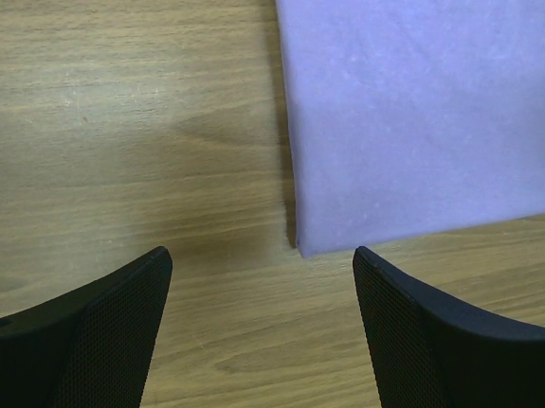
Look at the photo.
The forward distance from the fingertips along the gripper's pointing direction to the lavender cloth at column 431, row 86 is 97 millimeters.
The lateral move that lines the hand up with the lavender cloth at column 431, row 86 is 91 millimeters to the right.
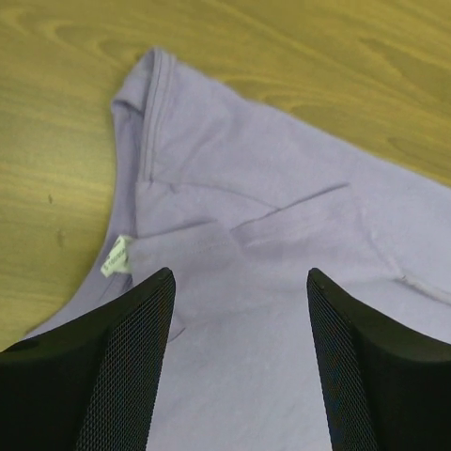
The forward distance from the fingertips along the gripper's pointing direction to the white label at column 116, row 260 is 64 millimeters.
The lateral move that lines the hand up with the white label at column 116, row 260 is 88 millimeters to the left.
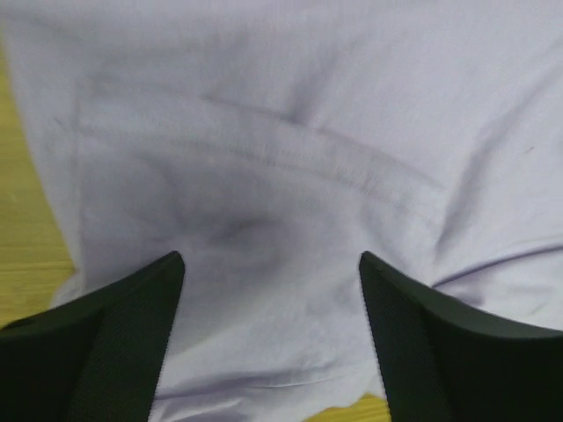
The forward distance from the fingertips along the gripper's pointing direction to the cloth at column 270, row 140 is 47 millimeters.
